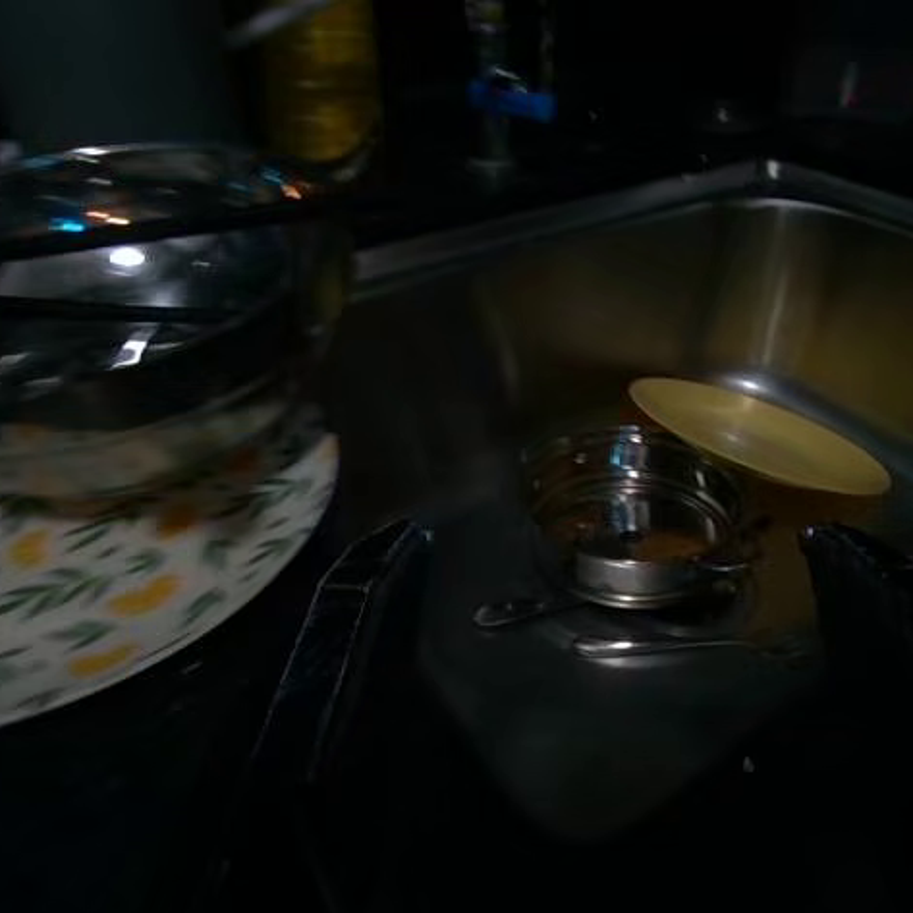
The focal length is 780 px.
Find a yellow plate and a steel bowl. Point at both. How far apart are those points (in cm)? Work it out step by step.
Yellow plate: at (747, 433), depth ~ 67.0 cm
Steel bowl: at (105, 371), depth ~ 20.5 cm
Difference across the image ~ 28.2 cm
Depth difference = 67.0 - 20.5 = 46.5 cm
Total distance = sqrt(difference across the image**2 + depth difference**2) = sqrt(28.2**2 + 46.5**2) = 54.4 cm
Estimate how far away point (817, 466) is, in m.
0.622
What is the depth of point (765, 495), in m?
0.574
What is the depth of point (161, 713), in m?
0.201
